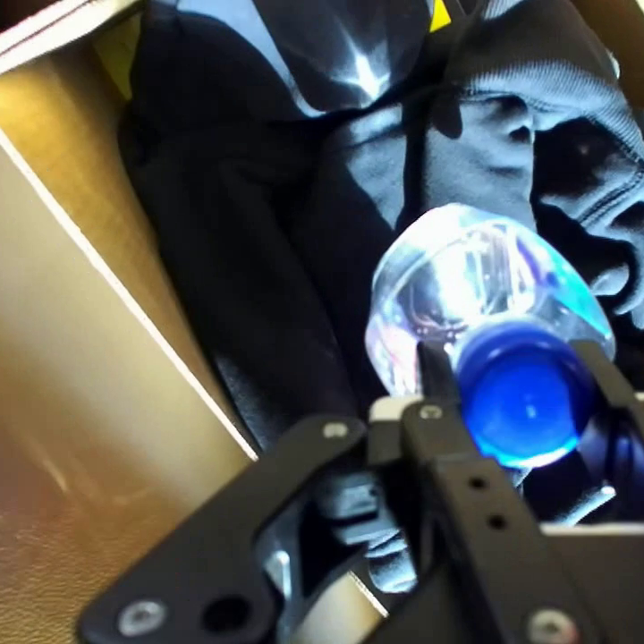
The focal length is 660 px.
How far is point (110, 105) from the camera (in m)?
0.41
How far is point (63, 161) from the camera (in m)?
0.29
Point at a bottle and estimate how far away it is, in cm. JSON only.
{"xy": [479, 292], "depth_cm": 18.9}
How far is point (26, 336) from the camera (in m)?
0.27
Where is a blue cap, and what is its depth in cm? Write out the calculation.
Pixel: (527, 385)
Edge pixels: (518, 322), (537, 466)
Size in the image = √((537 - 518)² + (466 - 322)²) = 145 px
Real size ≈ 3.4 cm
Depth = focal length × real size / size in the image = 660 × 3.4 / 145 = 15.5 cm
